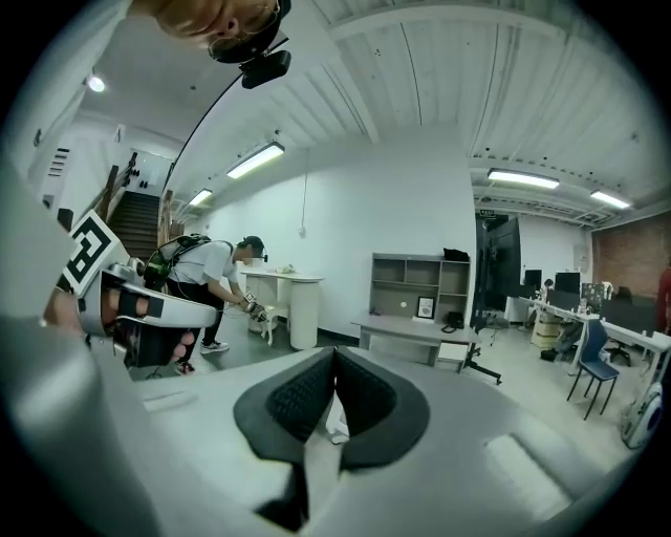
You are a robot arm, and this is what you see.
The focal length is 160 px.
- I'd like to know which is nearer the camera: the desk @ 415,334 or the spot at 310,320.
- the desk @ 415,334
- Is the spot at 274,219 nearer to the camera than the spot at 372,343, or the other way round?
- the spot at 372,343
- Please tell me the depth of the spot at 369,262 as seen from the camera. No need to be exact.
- ~5 feet
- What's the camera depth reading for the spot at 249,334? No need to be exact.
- ~6 feet
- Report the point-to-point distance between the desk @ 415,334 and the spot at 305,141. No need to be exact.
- ~9 feet
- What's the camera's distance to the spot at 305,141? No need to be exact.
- ~6 feet
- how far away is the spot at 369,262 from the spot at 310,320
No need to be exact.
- ~3 feet
